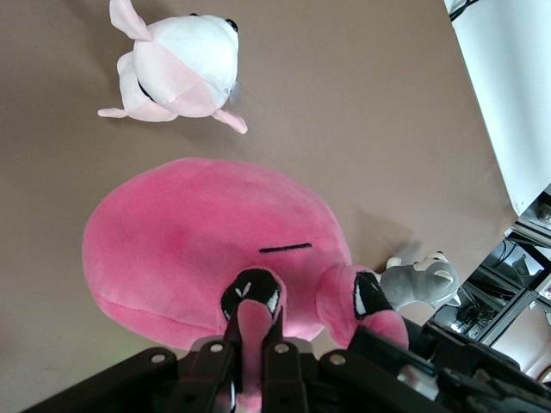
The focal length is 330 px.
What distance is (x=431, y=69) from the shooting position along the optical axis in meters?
0.656

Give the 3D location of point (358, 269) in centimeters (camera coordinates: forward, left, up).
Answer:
(17.8, -4.3, -3.2)

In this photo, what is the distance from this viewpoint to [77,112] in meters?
0.427

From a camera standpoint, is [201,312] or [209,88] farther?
[209,88]

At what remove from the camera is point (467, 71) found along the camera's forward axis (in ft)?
2.309

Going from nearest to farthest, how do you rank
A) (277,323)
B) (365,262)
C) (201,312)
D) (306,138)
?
(277,323) < (201,312) < (306,138) < (365,262)

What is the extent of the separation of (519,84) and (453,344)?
0.856 m

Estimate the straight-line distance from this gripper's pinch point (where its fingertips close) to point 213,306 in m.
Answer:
0.032

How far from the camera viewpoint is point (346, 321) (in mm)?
161

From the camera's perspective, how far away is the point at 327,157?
63.5 centimetres

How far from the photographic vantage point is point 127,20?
28.9 cm

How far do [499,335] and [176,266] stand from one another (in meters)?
1.826

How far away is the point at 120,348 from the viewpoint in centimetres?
61.2

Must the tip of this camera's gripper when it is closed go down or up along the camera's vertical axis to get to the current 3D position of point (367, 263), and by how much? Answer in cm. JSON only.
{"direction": "down", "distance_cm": 7.1}

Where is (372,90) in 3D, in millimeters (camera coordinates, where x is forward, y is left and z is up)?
(616, -175, 221)

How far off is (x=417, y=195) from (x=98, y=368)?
771 mm

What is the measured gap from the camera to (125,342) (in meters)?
0.612

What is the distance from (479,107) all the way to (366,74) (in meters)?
0.354

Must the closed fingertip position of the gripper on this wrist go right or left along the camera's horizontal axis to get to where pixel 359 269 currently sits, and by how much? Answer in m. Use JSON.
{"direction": "right", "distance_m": 0.054}

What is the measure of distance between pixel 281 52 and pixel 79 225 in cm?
40.0

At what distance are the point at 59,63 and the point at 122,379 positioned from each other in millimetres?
433

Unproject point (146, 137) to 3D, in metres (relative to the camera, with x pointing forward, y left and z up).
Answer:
(0.478, 0.189, 0.105)

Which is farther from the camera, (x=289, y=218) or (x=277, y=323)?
(x=289, y=218)

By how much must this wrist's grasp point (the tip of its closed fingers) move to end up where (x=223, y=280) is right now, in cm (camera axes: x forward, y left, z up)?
(1.9, 2.0, 2.4)

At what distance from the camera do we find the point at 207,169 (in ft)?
0.683

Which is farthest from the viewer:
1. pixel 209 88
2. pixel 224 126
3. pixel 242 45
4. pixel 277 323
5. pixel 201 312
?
pixel 224 126

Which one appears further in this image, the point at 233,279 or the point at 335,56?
the point at 335,56
